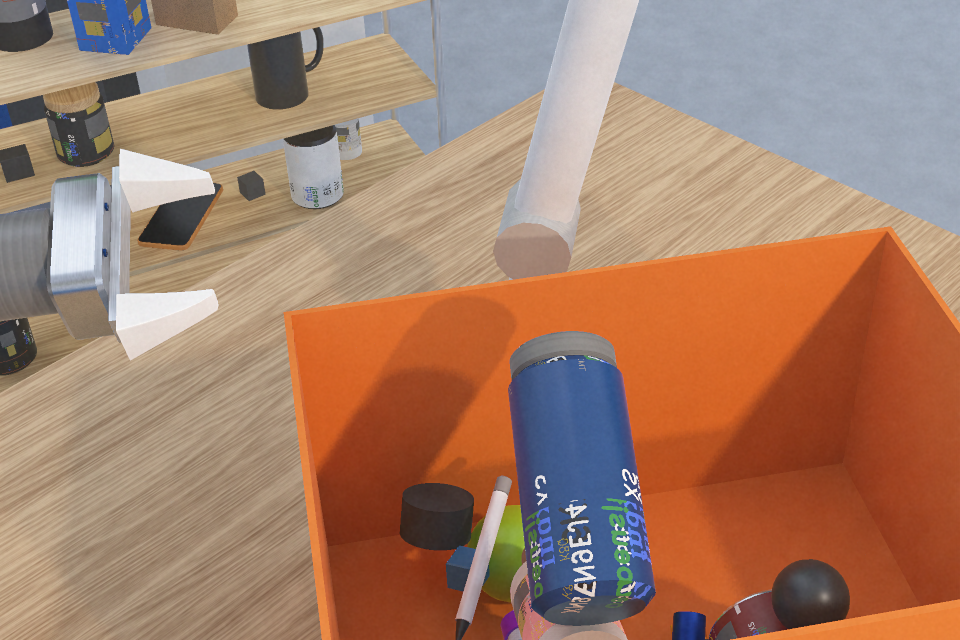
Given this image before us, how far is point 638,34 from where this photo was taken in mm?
3194

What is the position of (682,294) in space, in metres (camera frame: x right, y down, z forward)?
(0.133, -0.017, 0.904)

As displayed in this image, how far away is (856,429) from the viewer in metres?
1.004

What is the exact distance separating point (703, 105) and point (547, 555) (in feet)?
7.700

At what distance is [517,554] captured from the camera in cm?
90.7

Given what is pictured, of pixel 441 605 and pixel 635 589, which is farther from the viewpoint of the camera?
pixel 441 605

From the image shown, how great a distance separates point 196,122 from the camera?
183.3cm

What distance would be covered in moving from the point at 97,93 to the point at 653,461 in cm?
101.9

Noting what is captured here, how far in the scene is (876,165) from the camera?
2.746 meters

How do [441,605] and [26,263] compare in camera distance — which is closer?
[26,263]

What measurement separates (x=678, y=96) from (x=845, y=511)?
207.5 centimetres

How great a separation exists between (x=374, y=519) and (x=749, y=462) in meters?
0.280

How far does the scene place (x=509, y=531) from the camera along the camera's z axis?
35.95 inches

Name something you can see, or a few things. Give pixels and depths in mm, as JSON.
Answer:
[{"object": "cap", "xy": [436, 516], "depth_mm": 904}, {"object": "jar", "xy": [578, 481], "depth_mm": 722}]

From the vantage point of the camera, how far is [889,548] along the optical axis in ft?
3.197

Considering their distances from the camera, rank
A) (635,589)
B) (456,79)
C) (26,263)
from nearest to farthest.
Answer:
(635,589)
(26,263)
(456,79)

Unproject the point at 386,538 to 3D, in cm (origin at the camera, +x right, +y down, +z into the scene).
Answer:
(-6.8, 15.9, 99.8)

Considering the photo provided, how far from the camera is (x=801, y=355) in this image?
960mm
